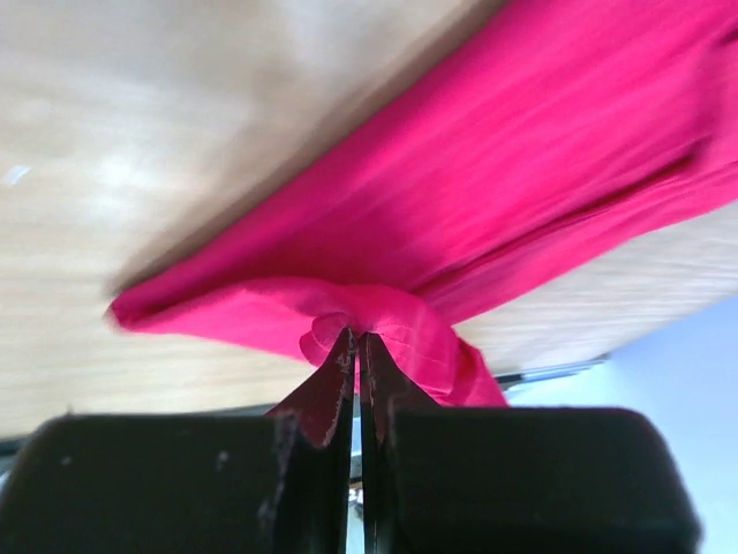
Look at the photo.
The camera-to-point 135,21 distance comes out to 104 millimetres.
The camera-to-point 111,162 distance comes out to 139 millimetres.
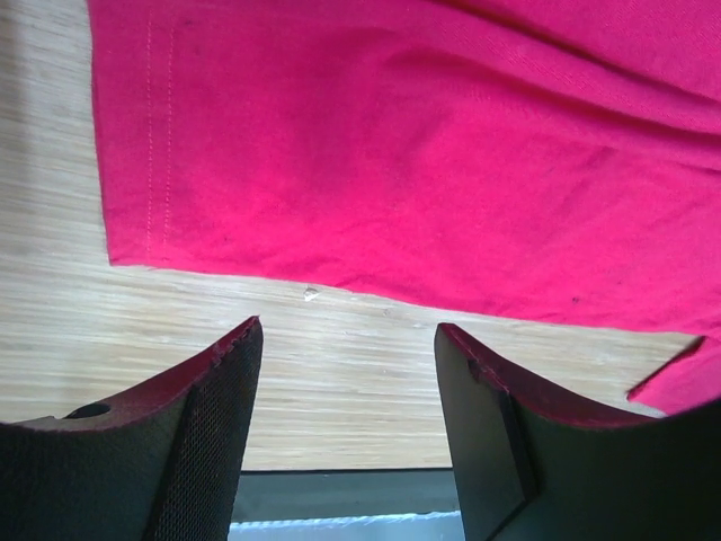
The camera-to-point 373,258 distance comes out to 217 millimetres.
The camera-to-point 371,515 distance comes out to 488 millimetres.
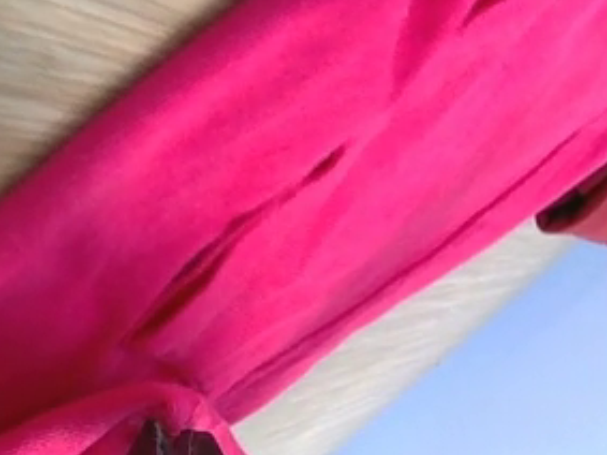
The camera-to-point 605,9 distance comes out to 244 millimetres.
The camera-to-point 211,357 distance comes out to 249 millimetres.
